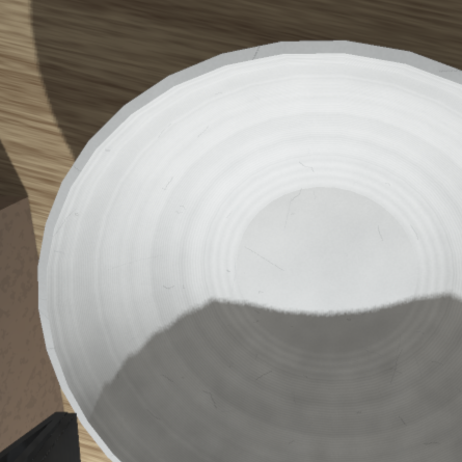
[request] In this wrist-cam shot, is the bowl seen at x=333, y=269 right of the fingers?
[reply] Yes
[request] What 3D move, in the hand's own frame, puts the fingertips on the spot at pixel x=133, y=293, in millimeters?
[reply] left 58, up 12 and forward 75
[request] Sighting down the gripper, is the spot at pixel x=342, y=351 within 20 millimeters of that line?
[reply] No
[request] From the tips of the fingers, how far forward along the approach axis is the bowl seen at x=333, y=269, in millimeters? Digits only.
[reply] 85
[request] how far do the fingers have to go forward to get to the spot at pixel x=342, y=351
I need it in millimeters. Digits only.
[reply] 91
